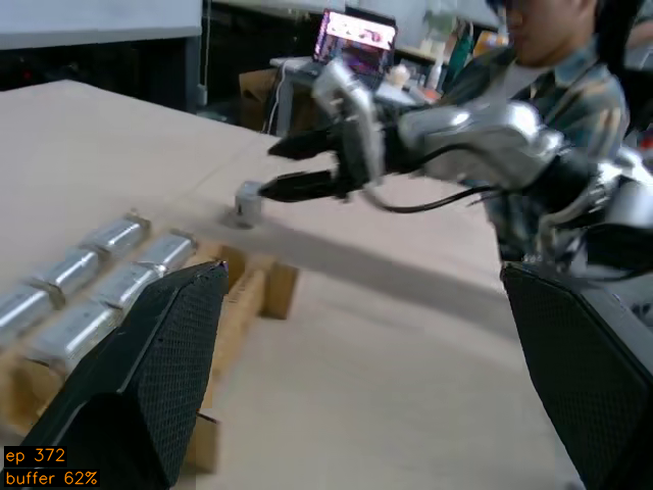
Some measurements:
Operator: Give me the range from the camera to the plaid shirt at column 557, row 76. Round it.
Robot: Around 82 centimeters.
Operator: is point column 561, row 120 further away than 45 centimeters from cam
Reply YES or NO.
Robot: YES
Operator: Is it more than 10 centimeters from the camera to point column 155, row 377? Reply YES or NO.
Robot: NO
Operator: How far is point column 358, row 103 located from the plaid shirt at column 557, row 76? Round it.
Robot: approx 71 centimeters
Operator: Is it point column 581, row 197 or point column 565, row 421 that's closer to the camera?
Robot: Point column 565, row 421 is closer to the camera.
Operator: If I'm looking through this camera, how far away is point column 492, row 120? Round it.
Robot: Looks like 32 centimeters.
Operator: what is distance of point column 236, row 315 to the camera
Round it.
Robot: It's roughly 28 centimeters from the lens.
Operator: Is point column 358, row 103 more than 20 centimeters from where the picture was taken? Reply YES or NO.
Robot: YES
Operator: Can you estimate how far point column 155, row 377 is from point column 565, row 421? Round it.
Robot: I'd say 7 centimeters.
